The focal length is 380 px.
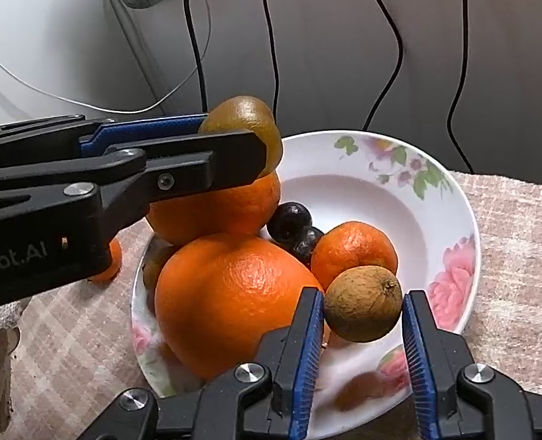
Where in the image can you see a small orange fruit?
(107, 264)

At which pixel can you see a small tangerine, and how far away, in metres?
[354,249], 0.155 metres

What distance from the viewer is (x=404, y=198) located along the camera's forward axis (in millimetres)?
188

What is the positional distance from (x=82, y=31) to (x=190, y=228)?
47.2 centimetres

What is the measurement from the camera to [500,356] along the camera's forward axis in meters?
0.135

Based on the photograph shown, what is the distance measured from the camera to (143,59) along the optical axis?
545 mm

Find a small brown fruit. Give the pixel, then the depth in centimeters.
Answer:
(362, 301), 11.0 centimeters

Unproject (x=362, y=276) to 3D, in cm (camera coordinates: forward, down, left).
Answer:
(11.5, 1.8, -2.8)

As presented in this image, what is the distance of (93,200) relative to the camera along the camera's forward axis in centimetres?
7.3

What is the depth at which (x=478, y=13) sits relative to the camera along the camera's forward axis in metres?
0.240

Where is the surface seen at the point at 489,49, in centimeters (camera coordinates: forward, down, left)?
(25.7, -14.4, -17.5)

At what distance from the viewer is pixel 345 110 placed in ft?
1.311

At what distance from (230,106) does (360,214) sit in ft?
0.336

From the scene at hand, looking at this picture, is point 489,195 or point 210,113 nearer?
point 210,113

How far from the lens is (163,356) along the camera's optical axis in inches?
6.64

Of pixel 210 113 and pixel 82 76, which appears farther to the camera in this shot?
pixel 82 76

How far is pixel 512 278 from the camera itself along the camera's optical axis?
0.156m

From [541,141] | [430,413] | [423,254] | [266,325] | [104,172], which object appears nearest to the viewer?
[430,413]

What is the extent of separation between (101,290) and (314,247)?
16.9 centimetres

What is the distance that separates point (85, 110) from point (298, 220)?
0.456 metres
